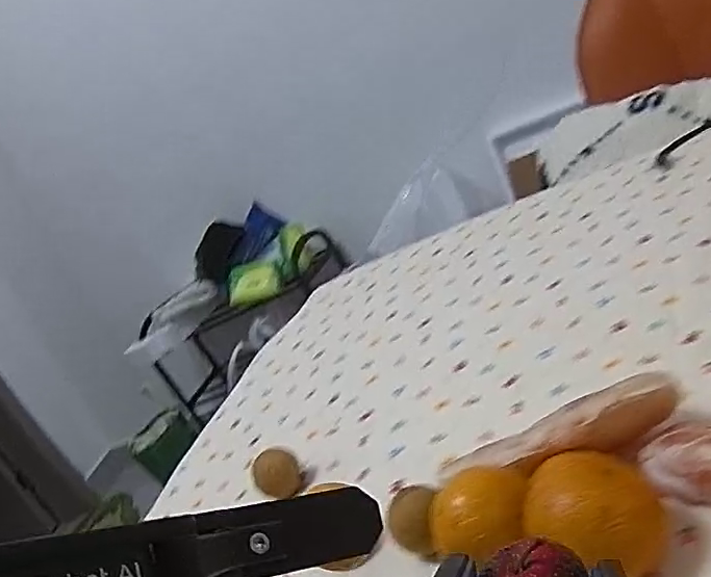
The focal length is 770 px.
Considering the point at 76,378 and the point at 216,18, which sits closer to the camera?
the point at 216,18

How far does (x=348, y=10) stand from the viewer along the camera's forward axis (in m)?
1.791

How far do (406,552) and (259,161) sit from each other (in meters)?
1.852

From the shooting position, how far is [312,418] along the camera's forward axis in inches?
17.56

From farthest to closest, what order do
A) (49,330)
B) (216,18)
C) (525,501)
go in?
(49,330) > (216,18) > (525,501)

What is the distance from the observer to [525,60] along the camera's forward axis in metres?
1.706

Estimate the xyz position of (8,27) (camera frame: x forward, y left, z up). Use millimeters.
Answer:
(2126, 1090, 804)

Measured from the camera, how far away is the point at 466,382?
0.380 metres

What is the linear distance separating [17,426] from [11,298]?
1.486ft

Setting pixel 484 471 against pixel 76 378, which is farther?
pixel 76 378

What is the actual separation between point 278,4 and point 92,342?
4.463 feet

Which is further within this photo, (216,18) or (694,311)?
(216,18)

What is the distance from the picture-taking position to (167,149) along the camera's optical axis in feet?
7.026

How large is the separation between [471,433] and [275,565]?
199 millimetres

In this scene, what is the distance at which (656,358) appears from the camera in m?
0.303

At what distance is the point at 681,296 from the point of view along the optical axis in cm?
33.4

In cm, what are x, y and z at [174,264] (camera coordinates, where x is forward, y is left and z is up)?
(232.7, 55.2, 8.1)

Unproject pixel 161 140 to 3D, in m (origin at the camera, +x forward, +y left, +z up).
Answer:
(2.135, 0.556, 0.419)

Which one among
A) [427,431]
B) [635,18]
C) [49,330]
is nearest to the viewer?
[427,431]

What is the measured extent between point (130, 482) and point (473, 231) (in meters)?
2.393

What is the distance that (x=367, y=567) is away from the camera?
29.3 cm

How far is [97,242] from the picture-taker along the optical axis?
2.396 meters

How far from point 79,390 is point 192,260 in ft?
2.768
